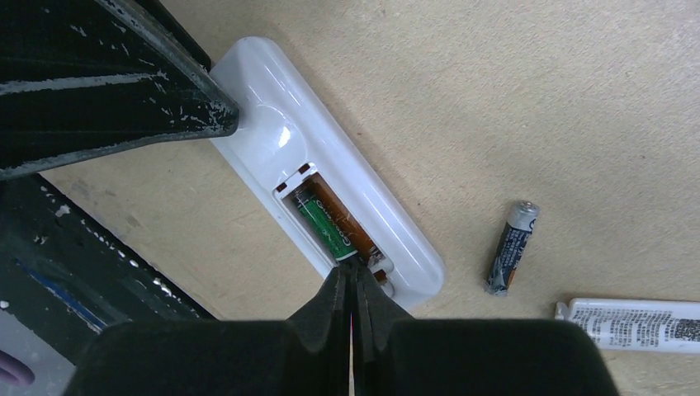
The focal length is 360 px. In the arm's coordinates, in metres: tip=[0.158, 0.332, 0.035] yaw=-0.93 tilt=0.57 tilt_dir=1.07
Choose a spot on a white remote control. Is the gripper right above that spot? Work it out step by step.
White remote control: pixel (273, 124)
Spot straight below the gripper: (366, 242)
Gap right in the picture: about -0.032 m
Gap up in the picture: about 0.055 m
Picture right, in the arm's axes = (cos(yaw), sin(yaw)) = (cos(-0.93), sin(-0.93)) = (0.598, -0.802)
Picture up, in the arm's axes = (-sin(yaw), cos(yaw)) = (0.802, 0.598)
Move = gap right * picture right + gap up * picture up = -0.032 * (0.598, -0.802) + 0.055 * (0.802, 0.598) = (0.025, 0.059) m
Target = tip + move = (0.158, 0.332) + (0.025, 0.059) = (0.183, 0.391) m
Length of the move = sqrt(0.025^2 + 0.059^2) = 0.064 m
Lined up (within 0.02 m)? 0.064 >= 0.02, so no
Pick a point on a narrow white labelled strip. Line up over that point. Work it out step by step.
Narrow white labelled strip: pixel (635, 324)
Spot straight below the gripper: (366, 242)
Gap right in the picture: about 0.116 m
Gap up in the picture: about -0.024 m
Picture right, in the arm's axes = (cos(yaw), sin(yaw)) = (cos(-0.93), sin(-0.93)) = (0.598, -0.802)
Picture up, in the arm's axes = (-sin(yaw), cos(yaw)) = (0.802, 0.598)
Move = gap right * picture right + gap up * picture up = 0.116 * (0.598, -0.802) + (-0.024) * (0.802, 0.598) = (0.050, -0.107) m
Target = tip + move = (0.158, 0.332) + (0.050, -0.107) = (0.208, 0.225) m
Length of the move = sqrt(0.050^2 + (-0.107)^2) = 0.118 m
Lined up already (within 0.02 m)? 0.118 >= 0.02, so no
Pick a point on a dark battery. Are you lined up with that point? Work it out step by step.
Dark battery: pixel (513, 247)
Spot straight below the gripper: (366, 242)
Gap right in the picture: about 0.064 m
Gap up in the picture: about 0.009 m
Picture right, in the arm's axes = (cos(yaw), sin(yaw)) = (cos(-0.93), sin(-0.93)) = (0.598, -0.802)
Picture up, in the arm's axes = (-sin(yaw), cos(yaw)) = (0.802, 0.598)
Move = gap right * picture right + gap up * picture up = 0.064 * (0.598, -0.802) + 0.009 * (0.802, 0.598) = (0.045, -0.046) m
Target = tip + move = (0.158, 0.332) + (0.045, -0.046) = (0.203, 0.286) m
Length of the move = sqrt(0.045^2 + (-0.046)^2) = 0.064 m
Lined up (within 0.02 m)? 0.064 >= 0.02, so no
